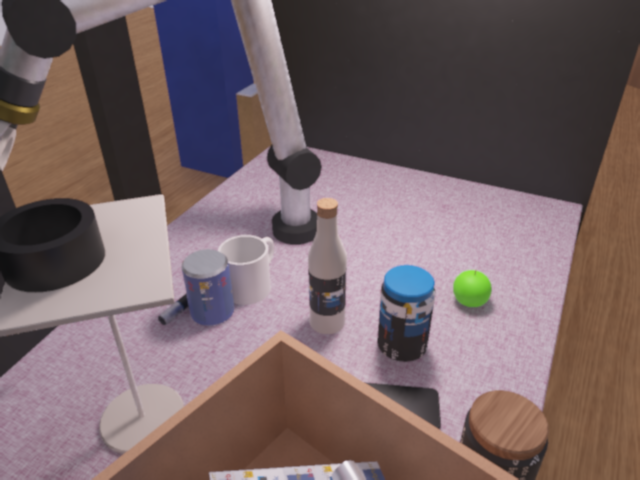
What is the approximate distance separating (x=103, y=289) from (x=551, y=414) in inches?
56.94

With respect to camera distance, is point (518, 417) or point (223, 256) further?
point (223, 256)

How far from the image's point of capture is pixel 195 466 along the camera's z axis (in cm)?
60.3

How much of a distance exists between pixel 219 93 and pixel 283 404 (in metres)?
2.04

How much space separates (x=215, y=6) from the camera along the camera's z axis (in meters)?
2.27

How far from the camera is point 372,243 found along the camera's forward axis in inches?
43.07

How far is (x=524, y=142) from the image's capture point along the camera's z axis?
1.19 metres

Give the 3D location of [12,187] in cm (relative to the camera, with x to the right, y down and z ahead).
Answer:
(-152.9, -26.1, 270.9)

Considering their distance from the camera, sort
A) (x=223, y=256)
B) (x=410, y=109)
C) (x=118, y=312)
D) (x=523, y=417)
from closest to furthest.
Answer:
(x=118, y=312)
(x=523, y=417)
(x=223, y=256)
(x=410, y=109)

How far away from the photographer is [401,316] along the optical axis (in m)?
0.78

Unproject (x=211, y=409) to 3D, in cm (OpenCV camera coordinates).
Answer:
(-11.7, 18.2, 58.6)

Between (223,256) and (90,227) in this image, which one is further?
(223,256)

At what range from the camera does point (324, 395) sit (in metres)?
0.64

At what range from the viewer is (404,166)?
1356mm

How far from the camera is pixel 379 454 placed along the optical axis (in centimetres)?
61.4

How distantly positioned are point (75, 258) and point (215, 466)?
0.953 feet

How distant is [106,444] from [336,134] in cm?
92.5
